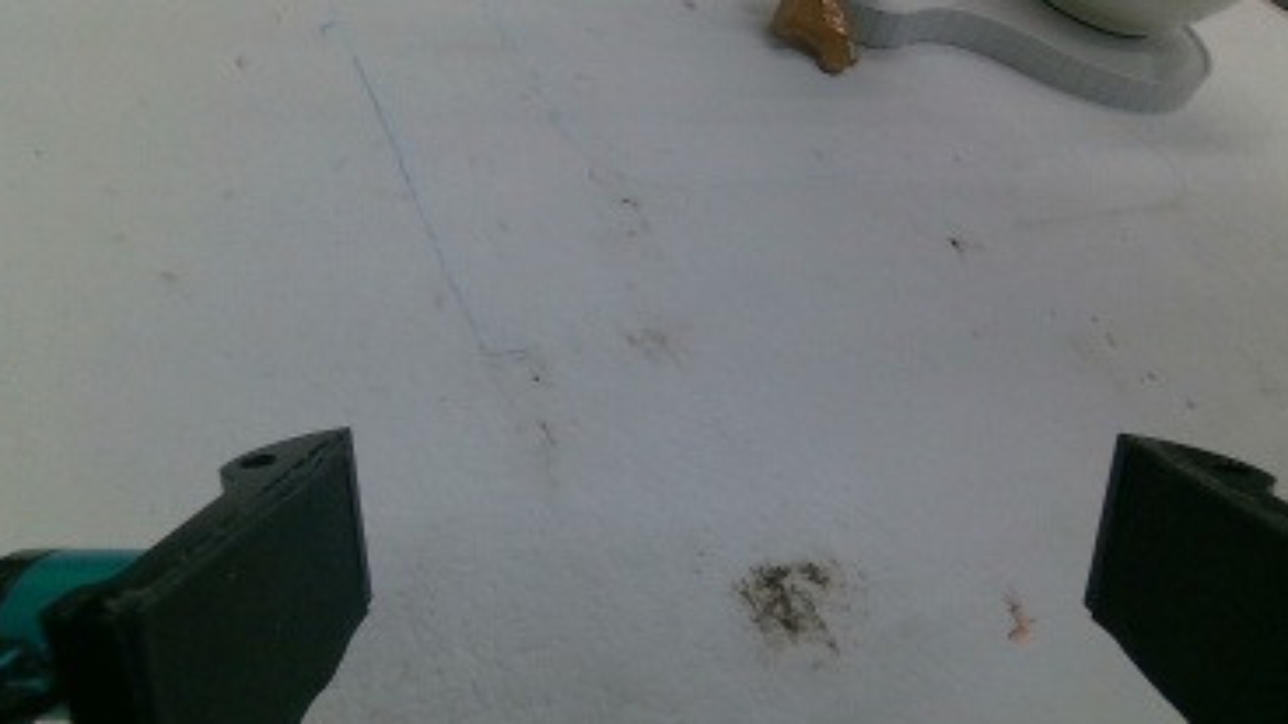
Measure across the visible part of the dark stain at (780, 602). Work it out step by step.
Actual span: about 1.9 cm
Opposite edges: (742, 600), (826, 605)
Span in pixels = sqrt((826 - 742)^2 + (605 - 600)^2) = 84 px
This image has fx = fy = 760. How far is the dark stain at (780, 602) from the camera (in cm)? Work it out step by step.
Depth = focal length * actual span / span in pixels = 760 * 1.9 / 84 = 17.2 cm
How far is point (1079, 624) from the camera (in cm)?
17.6
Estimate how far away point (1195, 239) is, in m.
0.31
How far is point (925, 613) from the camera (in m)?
0.17
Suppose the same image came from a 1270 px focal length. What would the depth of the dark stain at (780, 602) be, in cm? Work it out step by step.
Depth = focal length * actual span / span in pixels = 1270 * 1.9 / 84 = 28.7 cm
